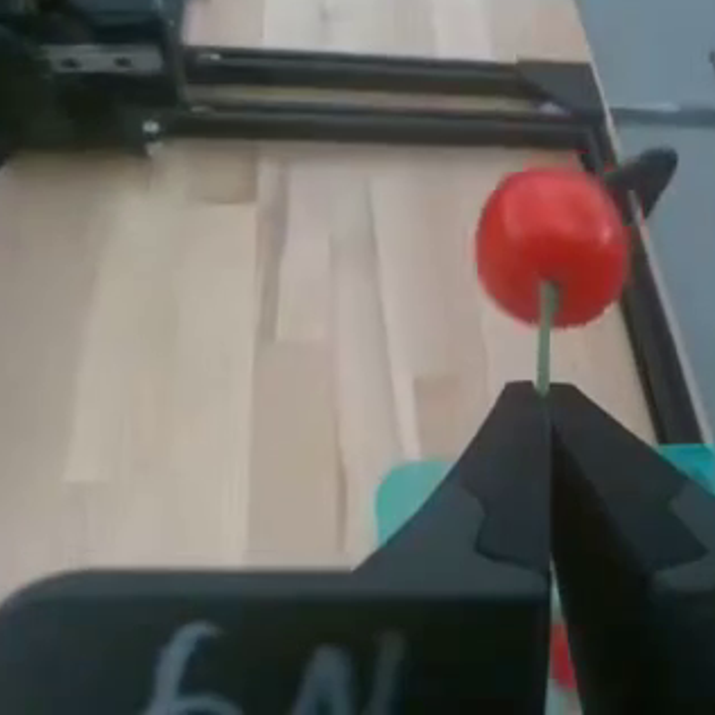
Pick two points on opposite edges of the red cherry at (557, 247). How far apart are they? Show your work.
Actual size ≈ 2.3 cm
Opposite edges: (478, 247), (627, 247)
Size in pixels = 627 - 478 = 149 px
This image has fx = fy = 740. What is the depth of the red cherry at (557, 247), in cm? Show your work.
Depth = focal length * actual size / size in pixels = 740 * 2.3 / 149 = 11.4 cm
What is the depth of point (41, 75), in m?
0.290
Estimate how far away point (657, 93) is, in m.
1.927
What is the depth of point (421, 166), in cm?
53.8
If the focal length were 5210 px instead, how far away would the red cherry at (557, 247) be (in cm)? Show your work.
Depth = focal length * actual size / size in pixels = 5210 * 2.3 / 149 = 80.4 cm
